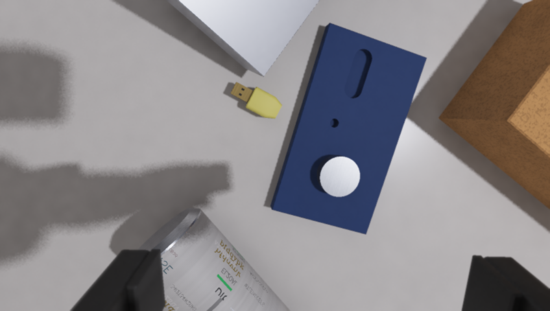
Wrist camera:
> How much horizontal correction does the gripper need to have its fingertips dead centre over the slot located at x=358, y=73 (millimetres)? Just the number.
88
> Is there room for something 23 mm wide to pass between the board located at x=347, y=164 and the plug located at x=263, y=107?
Nope.
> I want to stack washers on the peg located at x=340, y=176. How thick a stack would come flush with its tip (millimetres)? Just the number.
9
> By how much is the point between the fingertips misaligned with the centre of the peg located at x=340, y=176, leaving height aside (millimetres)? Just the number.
44
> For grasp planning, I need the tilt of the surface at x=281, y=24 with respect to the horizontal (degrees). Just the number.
28
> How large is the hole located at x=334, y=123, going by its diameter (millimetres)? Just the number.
6
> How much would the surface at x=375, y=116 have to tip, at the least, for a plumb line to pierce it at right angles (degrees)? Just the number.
0
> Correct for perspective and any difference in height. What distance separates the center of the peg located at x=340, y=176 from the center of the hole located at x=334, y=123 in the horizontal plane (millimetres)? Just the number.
34
